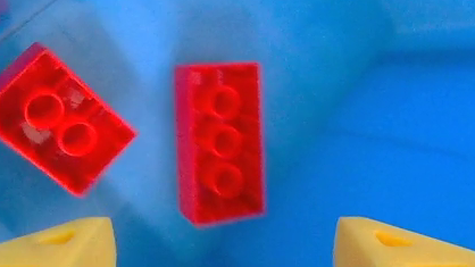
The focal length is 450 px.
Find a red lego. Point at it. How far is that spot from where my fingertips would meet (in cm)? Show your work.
Where the fingertips would meet: at (224, 242), depth ~ 9.3 cm
Red lego: at (36, 107), depth ~ 15.4 cm
Ahead = object depth - fingertip depth = 15.4 - 9.3 = 6.1 cm
Right of the fingertips ~ -6.4 cm
Down from the fingertips ~ -2.4 cm
Distance = sqrt(ahead**2 + right**2 + down**2) = sqrt(6.1**2 + (-6.4)**2 + (-2.4)**2) = 9.2 cm
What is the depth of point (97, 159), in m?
0.163
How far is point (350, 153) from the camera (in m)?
0.196
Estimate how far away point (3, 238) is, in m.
0.167
